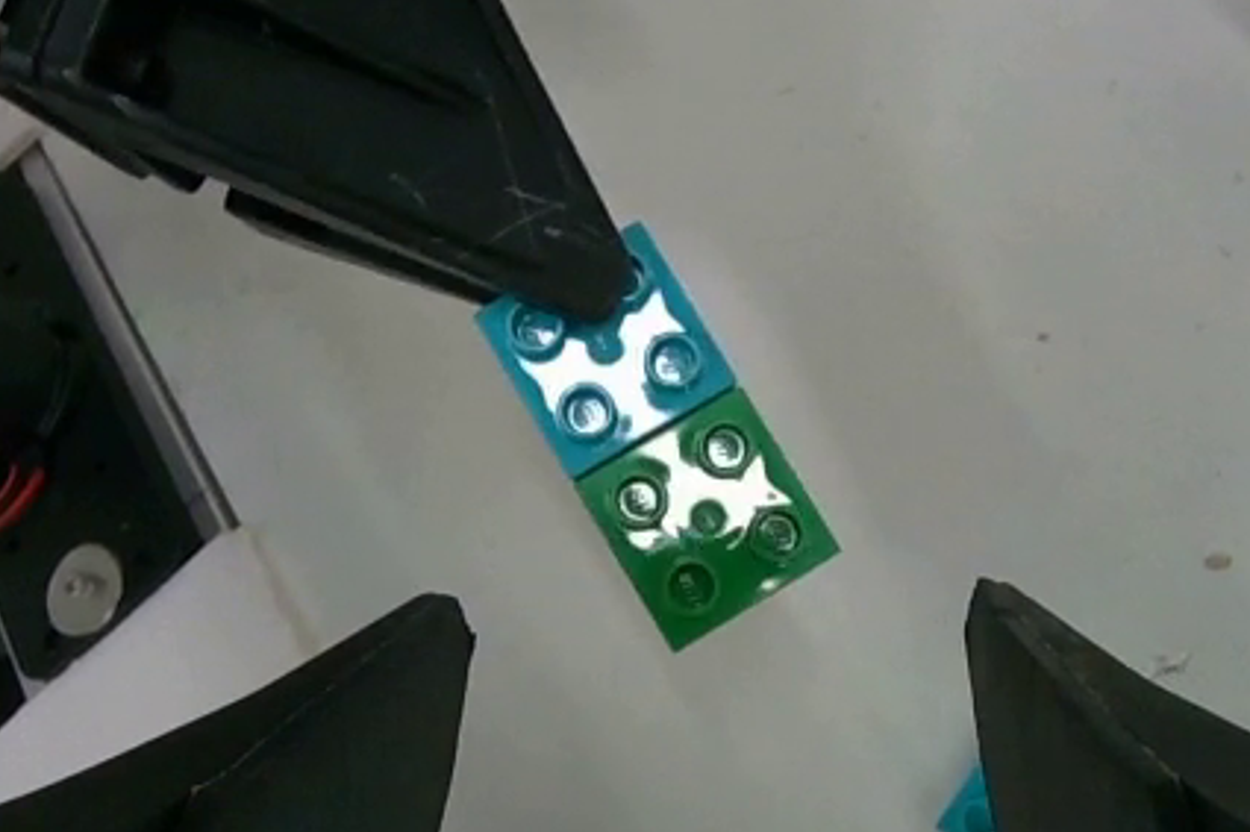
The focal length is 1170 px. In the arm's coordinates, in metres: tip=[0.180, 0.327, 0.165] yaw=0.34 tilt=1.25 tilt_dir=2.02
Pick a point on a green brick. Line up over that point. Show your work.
Green brick: at (707, 515)
Where the gripper would land: (922, 744)
Offset right in the image ≈ -0.011 m
Offset up in the image ≈ 0.021 m
Image right, in the arm's axes = (cos(yaw), sin(yaw)) = (cos(0.34), sin(0.34)) = (0.943, 0.333)
Image up, in the arm's axes = (-sin(yaw), cos(yaw)) = (-0.333, 0.943)
Move = offset right * image right + offset up * image up = -0.011 * (0.943, 0.333) + 0.021 * (-0.333, 0.943) = (-0.017, 0.016) m
Goal = tip + move = (0.180, 0.327) + (-0.017, 0.016) = (0.163, 0.343) m
Distance to move = sqrt((-0.017)^2 + 0.016^2) = 0.023 m
Lined up to begin with (within 0.02 m)? 0.023 >= 0.02, so no
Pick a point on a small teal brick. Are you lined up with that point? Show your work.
Small teal brick: at (604, 383)
Where the gripper would land: (922, 744)
Offset right in the image ≈ -0.024 m
Offset up in the image ≈ 0.041 m
Image right, in the arm's axes = (cos(yaw), sin(yaw)) = (cos(0.34), sin(0.34)) = (0.943, 0.333)
Image up, in the arm's axes = (-sin(yaw), cos(yaw)) = (-0.333, 0.943)
Move = offset right * image right + offset up * image up = -0.024 * (0.943, 0.333) + 0.041 * (-0.333, 0.943) = (-0.036, 0.031) m
Goal = tip + move = (0.180, 0.327) + (-0.036, 0.031) = (0.144, 0.358) m
Distance to move = sqrt((-0.036)^2 + 0.031^2) = 0.048 m
Lined up (within 0.02 m)? 0.048 >= 0.02, so no
